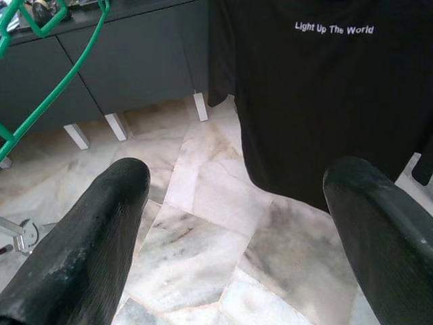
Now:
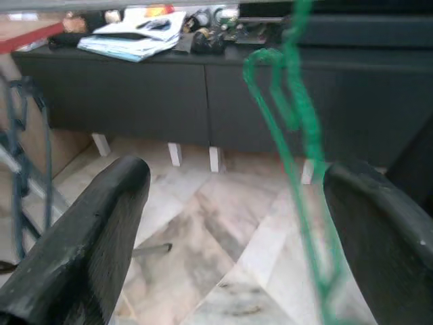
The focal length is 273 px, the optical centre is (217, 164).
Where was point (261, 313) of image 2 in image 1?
[193, 230]
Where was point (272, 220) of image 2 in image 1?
[184, 159]
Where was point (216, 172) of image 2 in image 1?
[124, 139]
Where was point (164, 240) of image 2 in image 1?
hidden
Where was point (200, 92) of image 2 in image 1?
[67, 64]
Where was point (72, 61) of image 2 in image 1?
out of view
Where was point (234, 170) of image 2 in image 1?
[140, 132]
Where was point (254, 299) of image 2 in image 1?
[184, 224]
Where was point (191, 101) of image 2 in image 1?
[62, 76]
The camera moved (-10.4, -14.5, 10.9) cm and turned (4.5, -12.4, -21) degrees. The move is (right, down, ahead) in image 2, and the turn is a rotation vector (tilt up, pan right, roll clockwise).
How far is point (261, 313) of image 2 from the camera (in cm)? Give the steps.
Match in image 1: (193, 230)
Lens distortion: small
Without the rotation = (193, 230) rotated by (-4.5, 12.4, 21) degrees = (225, 250)
Disparity in y = 250 - 313 = -63 px
Pixels from centre = 250 - 164 = 86 px
Depth = (focal length * move down - pixels from centre * move ahead) / disparity = (273 * (-14.5) - 86 * 10.9) / (-63) = (-3958.5 - 937.4) / (-63) = -4895.9 / (-63) = 77.7 cm
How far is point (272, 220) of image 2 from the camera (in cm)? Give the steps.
Match in image 1: (184, 159)
Lens distortion: small
Without the rotation = (184, 159) rotated by (-4.5, 12.4, 21) degrees = (242, 179)
Disparity in y = 179 - 220 = -41 px
Pixels from centre = 179 - 164 = 15 px
Depth = (focal length * move down - pixels from centre * move ahead) / disparity = (273 * (-14.5) - 15 * 10.9) / (-41) = (-3958.5 - 163.5) / (-41) = -4122 / (-41) = 100.5 cm
